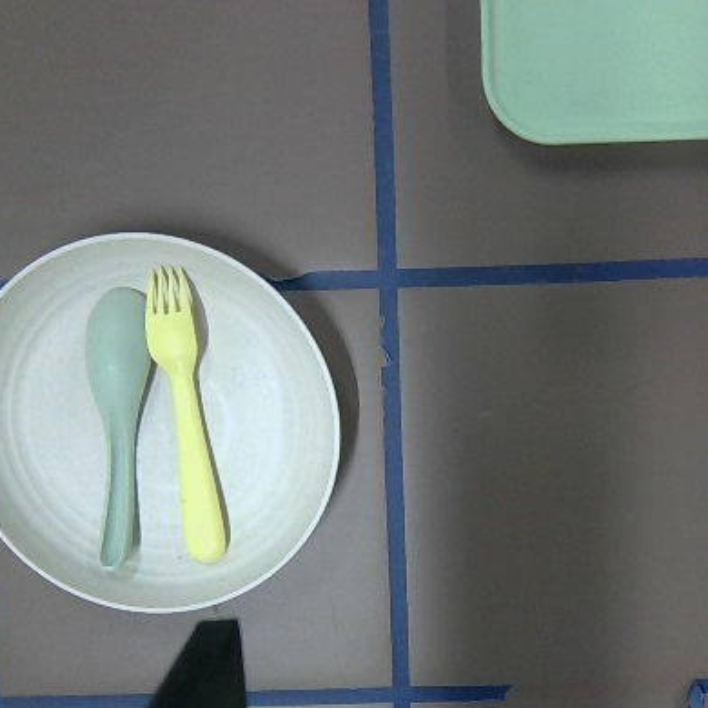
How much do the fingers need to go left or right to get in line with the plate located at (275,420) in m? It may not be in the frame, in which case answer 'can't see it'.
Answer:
left: 0.11 metres
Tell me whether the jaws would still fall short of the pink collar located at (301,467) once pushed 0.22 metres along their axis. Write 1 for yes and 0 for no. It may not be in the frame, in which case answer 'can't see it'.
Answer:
can't see it
